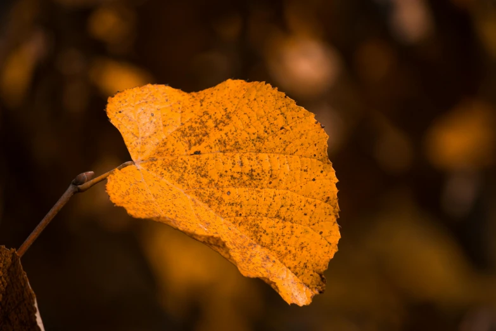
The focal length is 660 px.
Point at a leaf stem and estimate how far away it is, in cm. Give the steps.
Position in the image: (64, 199)
Opposite edges: (17, 251), (131, 161)
Apparent span = sqrt((131 - 17)^2 + (251 - 161)^2) = 145 px
Actual span ≈ 3.8 cm
Distance from the camera = focal length * actual span / apparent span = 660 * 3.8 / 145 = 17.3 cm
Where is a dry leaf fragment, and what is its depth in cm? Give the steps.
Position in the image: (232, 177)
Opposite edges: (116, 95), (335, 251)
Apparent span = sqrt((335 - 116)^2 + (251 - 95)^2) = 269 px
Actual span ≈ 8.0 cm
Distance from the camera = focal length * actual span / apparent span = 660 * 8.0 / 269 = 19.6 cm
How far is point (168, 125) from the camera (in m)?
0.208
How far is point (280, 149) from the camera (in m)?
0.195
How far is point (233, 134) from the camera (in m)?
0.201
